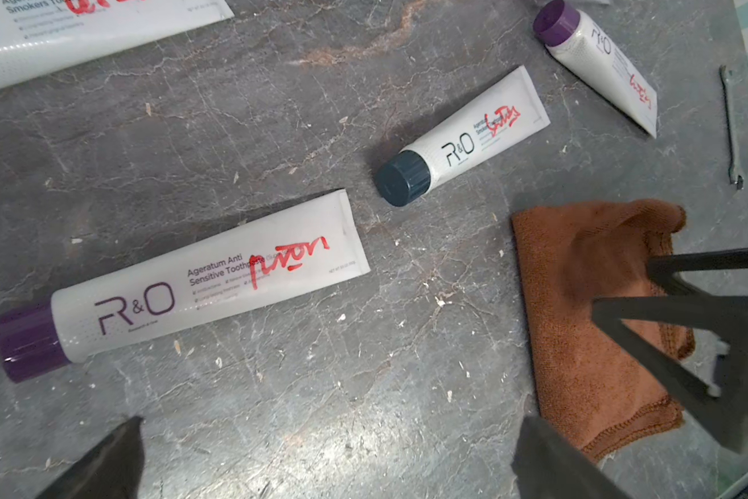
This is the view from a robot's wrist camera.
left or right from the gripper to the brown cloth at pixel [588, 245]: right
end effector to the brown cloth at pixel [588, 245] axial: 17.5 cm
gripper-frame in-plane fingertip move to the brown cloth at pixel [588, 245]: 18.8 cm to the right, 4.1 cm down
